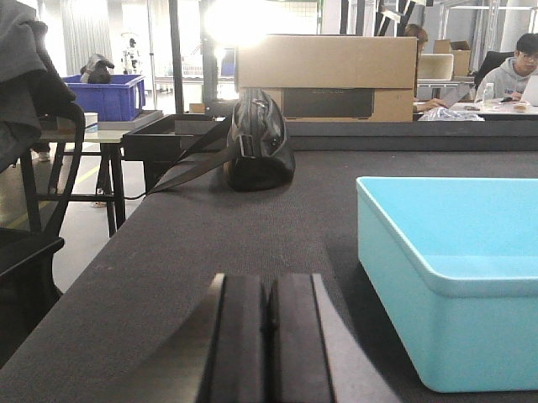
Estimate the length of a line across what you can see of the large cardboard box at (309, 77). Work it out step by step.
Physical size ~ 47.5 cm
Opposite edges: (236, 76), (414, 79)
Apparent size = sqrt((414 - 236)**2 + (79 - 76)**2) = 178 px
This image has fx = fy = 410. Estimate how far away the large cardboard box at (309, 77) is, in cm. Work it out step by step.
Distance = focal length * physical size / apparent size = 410 * 47.5 / 178 = 109.4 cm
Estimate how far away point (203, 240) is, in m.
0.584
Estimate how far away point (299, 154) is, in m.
1.098
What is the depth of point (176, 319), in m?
0.396
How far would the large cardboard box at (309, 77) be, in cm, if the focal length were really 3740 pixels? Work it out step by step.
Distance = focal length * physical size / apparent size = 3740 * 47.5 / 178 = 998.0 cm
